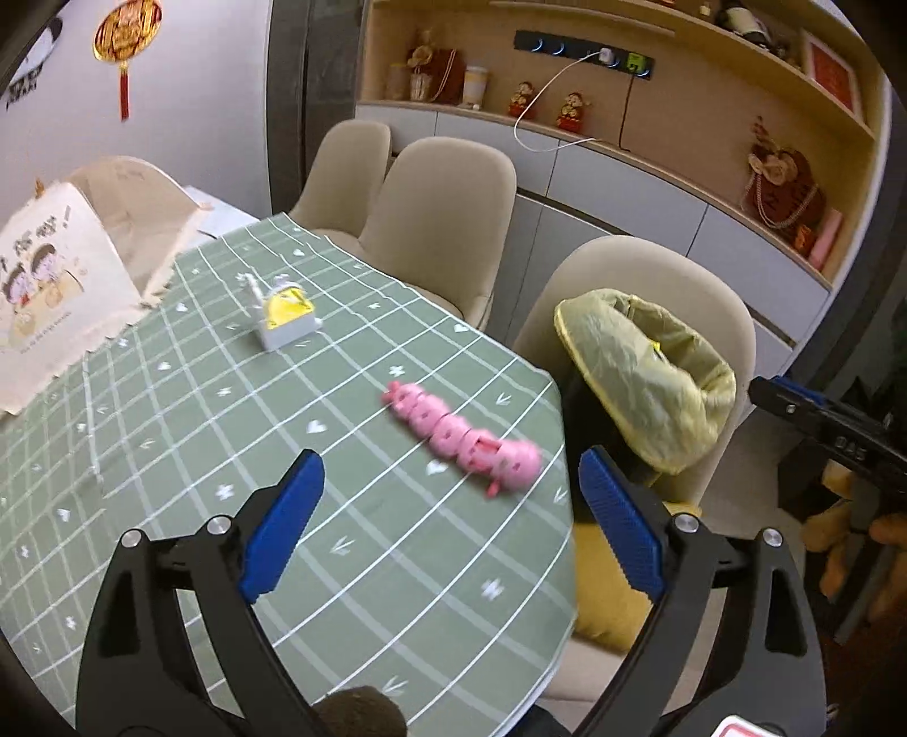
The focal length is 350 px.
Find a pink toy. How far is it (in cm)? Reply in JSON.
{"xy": [511, 464], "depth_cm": 24.6}
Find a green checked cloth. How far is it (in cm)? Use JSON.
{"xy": [423, 589], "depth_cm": 19.9}
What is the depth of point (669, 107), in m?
0.69
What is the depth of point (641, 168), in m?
0.66
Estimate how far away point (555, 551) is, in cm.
22.9
